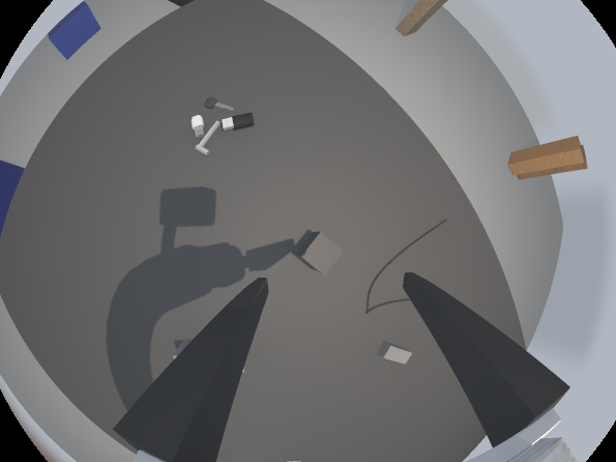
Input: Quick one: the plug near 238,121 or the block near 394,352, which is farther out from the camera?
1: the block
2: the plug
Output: 1
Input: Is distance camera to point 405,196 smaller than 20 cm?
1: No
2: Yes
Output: 1
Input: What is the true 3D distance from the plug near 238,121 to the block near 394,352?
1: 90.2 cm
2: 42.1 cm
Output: 2
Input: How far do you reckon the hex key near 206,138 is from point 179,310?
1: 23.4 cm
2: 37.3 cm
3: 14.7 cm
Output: 1
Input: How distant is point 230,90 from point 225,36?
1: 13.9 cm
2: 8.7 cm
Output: 1
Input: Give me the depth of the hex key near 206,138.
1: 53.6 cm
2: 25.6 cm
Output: 2
